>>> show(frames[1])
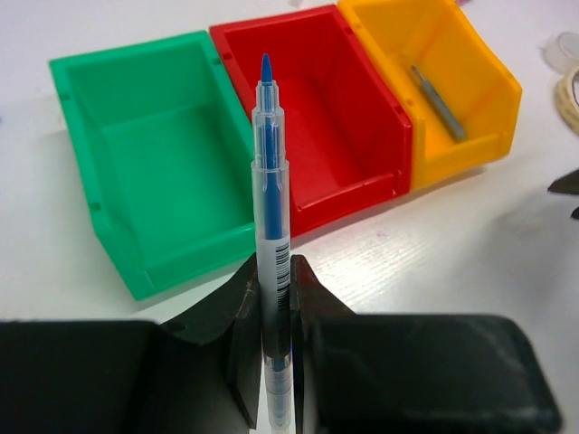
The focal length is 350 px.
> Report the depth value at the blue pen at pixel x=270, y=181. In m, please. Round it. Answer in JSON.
{"answer_m": 0.09}
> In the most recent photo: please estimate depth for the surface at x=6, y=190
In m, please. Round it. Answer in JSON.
{"answer_m": 0.29}
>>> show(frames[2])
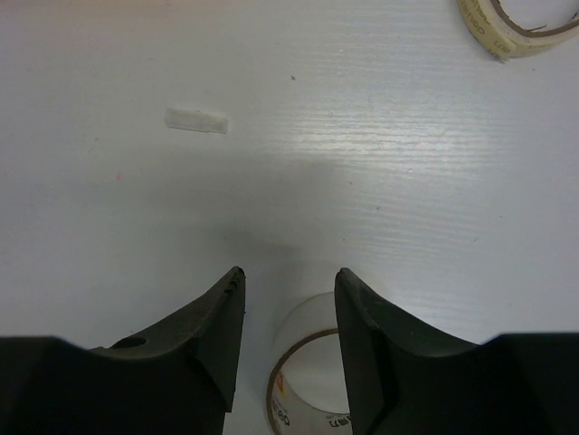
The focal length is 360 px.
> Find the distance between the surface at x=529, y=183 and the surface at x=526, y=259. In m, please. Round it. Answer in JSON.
{"answer_m": 0.04}
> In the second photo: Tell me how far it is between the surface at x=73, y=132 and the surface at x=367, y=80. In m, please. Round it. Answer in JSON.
{"answer_m": 0.17}
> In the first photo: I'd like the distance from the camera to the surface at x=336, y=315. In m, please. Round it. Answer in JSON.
{"answer_m": 0.08}
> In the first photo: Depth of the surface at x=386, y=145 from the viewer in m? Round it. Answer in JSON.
{"answer_m": 0.30}
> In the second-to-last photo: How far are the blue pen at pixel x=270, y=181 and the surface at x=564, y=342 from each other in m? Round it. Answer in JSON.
{"answer_m": 0.35}
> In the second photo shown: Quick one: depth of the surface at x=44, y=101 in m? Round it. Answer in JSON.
{"answer_m": 0.20}
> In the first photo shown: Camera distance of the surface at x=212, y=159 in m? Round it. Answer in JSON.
{"answer_m": 0.33}
